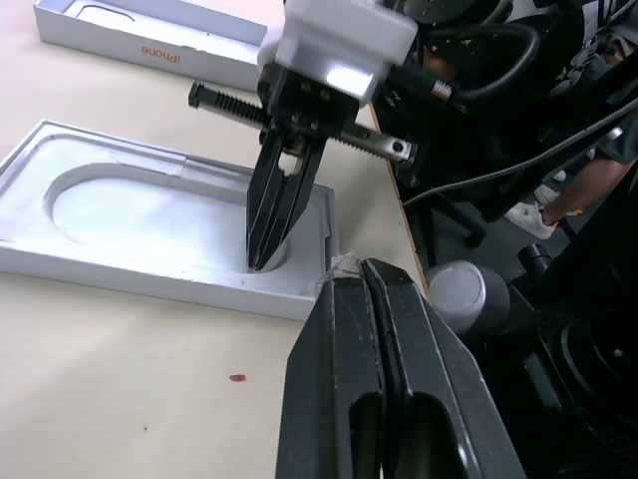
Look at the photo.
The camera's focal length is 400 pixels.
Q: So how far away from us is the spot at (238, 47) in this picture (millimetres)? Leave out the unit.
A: 420
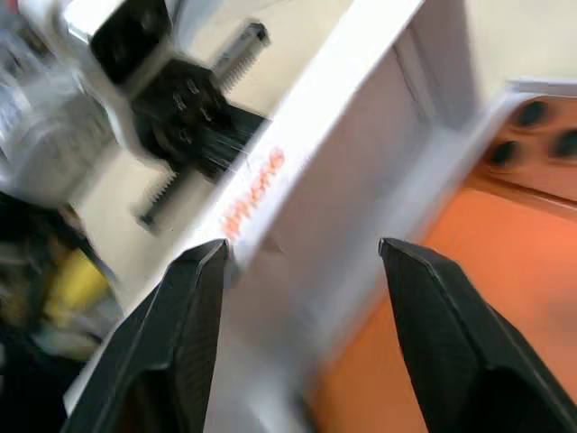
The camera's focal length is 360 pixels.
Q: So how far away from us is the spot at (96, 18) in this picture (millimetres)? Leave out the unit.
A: 132
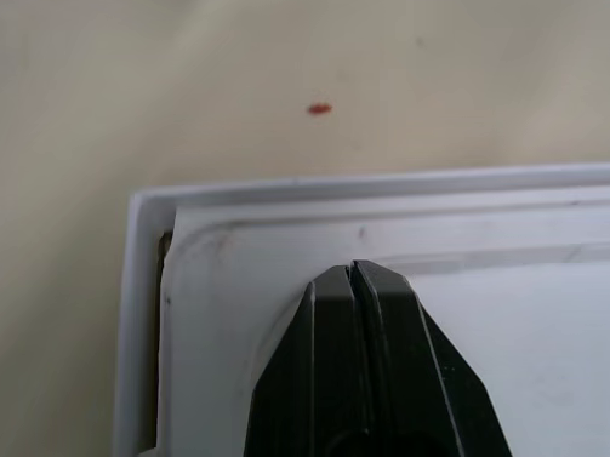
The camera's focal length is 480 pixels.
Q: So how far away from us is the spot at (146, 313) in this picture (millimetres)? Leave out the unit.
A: 107
